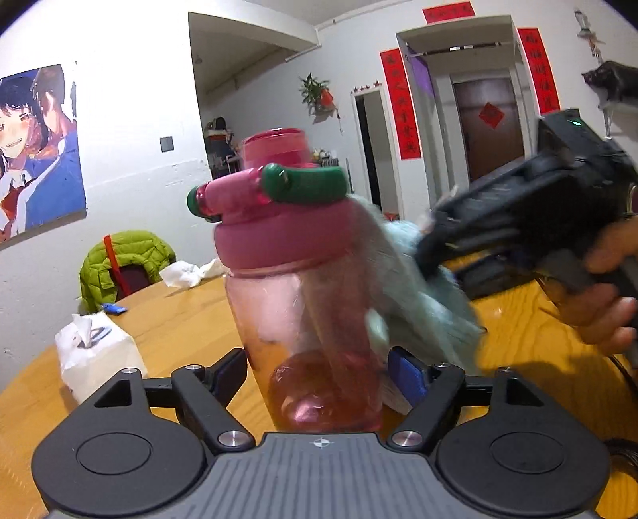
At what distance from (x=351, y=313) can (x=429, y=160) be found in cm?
382.3

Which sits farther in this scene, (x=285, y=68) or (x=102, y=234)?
(x=285, y=68)

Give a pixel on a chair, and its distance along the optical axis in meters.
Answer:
(124,260), 1.433 meters

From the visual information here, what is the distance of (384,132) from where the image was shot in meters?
3.37

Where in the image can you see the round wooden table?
[180,319]

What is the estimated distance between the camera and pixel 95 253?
53.29 inches

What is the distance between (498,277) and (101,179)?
2129mm

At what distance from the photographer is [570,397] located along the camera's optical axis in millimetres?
183

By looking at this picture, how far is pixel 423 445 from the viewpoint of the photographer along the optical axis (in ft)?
0.20

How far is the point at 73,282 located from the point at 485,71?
5.43 m

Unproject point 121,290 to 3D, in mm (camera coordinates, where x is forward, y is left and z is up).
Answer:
(1418, 1148, -21)

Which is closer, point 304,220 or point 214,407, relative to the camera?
point 214,407

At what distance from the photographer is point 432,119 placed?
140.61 inches

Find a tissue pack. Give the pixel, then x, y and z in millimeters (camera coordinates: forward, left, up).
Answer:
(96, 351), at (256, 253, -72)

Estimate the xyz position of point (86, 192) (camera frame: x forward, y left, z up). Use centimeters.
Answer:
(138.2, 150.0, 59.4)

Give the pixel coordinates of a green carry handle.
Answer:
(307, 184)

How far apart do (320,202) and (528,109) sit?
492.4 centimetres

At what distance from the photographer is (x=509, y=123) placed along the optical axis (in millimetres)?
3438

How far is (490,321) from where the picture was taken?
1.082 feet

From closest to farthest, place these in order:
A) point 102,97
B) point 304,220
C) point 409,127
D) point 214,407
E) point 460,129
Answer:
point 214,407 < point 304,220 < point 102,97 < point 409,127 < point 460,129

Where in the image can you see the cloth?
(415, 288)

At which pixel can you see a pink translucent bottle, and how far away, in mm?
(295, 327), 116 mm

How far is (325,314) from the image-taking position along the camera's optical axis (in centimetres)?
11.6
